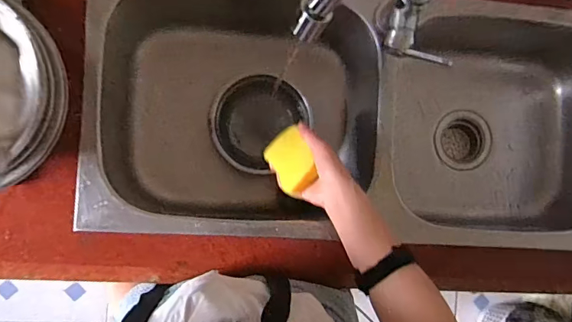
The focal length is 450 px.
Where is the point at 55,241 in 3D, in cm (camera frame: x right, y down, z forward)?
(-30.4, 10.7, 59.9)

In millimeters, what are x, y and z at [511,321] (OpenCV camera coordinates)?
(644, 458, 1233)

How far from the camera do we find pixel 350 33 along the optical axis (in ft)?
2.479

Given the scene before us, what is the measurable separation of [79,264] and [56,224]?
0.060m

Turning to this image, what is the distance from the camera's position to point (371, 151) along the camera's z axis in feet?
2.194

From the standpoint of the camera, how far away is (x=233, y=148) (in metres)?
0.781

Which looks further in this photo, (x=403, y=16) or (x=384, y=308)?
(x=403, y=16)

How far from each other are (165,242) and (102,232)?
0.081 metres

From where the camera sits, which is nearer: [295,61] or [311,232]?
[311,232]

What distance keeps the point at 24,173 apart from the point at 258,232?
0.942ft

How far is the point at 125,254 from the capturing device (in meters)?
0.608

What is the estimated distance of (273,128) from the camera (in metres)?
0.780

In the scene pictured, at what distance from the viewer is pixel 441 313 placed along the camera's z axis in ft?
1.485

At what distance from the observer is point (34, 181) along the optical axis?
603 mm

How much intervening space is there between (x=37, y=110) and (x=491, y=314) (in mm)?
1446

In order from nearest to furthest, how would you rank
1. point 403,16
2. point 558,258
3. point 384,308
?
point 384,308, point 403,16, point 558,258

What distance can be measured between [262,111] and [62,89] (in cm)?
32.7

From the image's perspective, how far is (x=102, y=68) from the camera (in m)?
0.616

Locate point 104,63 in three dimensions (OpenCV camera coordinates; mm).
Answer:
(-239, -127, 619)

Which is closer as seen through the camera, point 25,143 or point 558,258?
point 25,143

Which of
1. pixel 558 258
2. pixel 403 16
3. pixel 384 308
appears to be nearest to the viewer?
pixel 384 308

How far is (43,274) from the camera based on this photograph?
587 millimetres

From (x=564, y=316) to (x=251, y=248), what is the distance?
1173 mm
